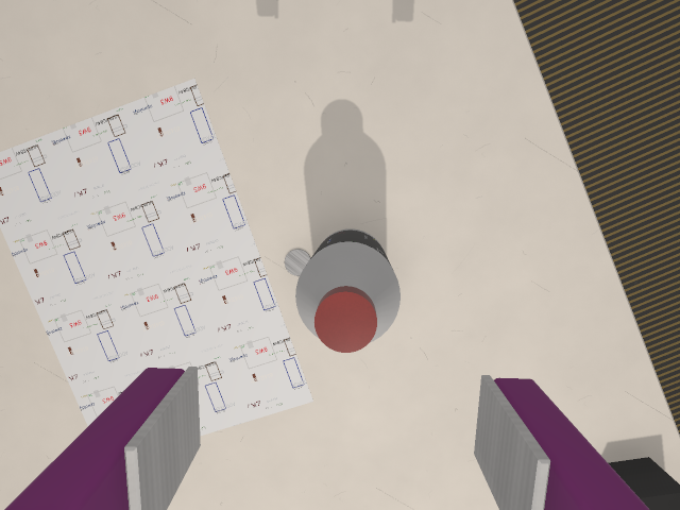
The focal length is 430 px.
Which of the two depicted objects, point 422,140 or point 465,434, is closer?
point 422,140

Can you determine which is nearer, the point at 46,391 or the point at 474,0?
the point at 474,0

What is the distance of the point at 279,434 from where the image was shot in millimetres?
397

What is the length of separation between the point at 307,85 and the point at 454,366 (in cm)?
27.1

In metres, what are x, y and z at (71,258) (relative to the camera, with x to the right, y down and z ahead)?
(-0.237, 0.003, 0.381)

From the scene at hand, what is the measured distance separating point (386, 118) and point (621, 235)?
3.640ft

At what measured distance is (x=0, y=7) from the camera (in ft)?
1.160

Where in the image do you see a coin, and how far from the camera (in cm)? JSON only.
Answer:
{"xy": [296, 261], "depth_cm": 37.2}

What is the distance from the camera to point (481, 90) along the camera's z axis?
349mm

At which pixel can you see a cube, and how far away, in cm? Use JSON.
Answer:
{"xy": [649, 482], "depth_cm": 35.7}

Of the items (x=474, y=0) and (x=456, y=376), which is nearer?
(x=474, y=0)

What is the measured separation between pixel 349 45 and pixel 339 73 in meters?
0.023

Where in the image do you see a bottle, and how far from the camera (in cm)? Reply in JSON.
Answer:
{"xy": [345, 304], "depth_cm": 20.3}

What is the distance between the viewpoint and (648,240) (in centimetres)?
118.3

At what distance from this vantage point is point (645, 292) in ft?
3.948

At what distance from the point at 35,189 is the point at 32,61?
0.348ft

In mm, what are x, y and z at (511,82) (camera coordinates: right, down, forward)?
(138, -139, 347)

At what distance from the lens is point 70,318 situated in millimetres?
389

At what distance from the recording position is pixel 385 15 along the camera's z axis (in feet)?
1.127

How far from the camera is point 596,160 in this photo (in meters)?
1.159
